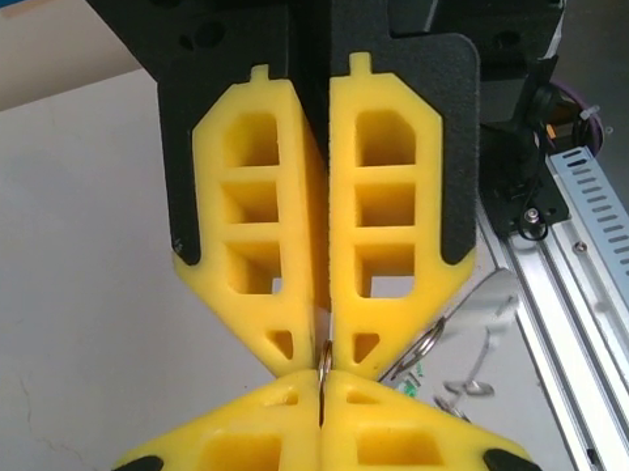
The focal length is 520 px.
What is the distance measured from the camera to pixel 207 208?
0.314 ft

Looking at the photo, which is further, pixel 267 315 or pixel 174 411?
pixel 174 411

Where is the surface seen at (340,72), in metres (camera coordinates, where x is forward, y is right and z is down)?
(0.089, 0.005, -0.029)

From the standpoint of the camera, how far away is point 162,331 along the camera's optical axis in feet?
1.710

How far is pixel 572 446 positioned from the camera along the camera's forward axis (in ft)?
1.315

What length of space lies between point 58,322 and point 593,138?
0.590m

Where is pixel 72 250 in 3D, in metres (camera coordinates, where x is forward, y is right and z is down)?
(0.592, -0.279, 0.017)

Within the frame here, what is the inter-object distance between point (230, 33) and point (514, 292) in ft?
1.393

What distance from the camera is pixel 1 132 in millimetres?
714

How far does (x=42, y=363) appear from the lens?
535 millimetres

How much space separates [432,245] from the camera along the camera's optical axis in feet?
0.291

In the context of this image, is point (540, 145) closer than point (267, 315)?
No

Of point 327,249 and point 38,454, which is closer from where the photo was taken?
point 327,249

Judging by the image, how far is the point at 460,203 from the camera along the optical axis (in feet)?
0.287

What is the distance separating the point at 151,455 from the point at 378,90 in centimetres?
6.5

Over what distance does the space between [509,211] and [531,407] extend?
175mm

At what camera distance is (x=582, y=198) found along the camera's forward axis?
48.7cm

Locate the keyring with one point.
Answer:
(323, 368)
